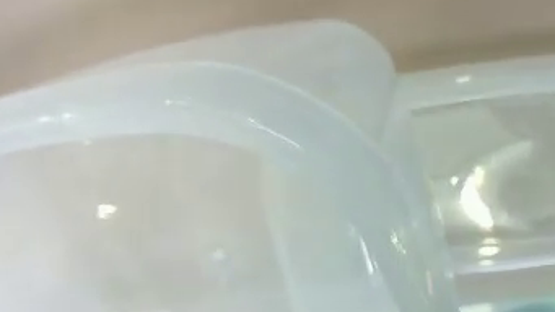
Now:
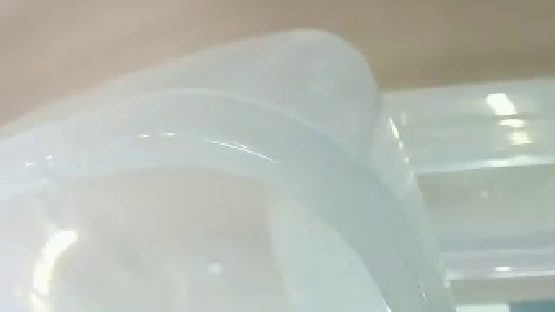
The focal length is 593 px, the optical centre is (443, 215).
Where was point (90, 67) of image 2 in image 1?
[99, 70]
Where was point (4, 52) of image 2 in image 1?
[19, 59]
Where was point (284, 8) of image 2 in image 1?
[274, 7]
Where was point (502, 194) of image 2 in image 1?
[477, 181]
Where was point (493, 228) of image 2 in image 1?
[473, 218]
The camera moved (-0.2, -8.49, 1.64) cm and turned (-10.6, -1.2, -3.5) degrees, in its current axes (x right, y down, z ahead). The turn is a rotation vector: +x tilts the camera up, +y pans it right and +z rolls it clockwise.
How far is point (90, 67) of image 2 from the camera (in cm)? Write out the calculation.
In image 1: (99, 70)
Lens distortion: too large to triangulate
Depth by eye: about 31.5 cm
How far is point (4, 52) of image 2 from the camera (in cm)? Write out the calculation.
In image 1: (19, 59)
Lens distortion: too large to triangulate
Depth by eye: about 30.1 cm
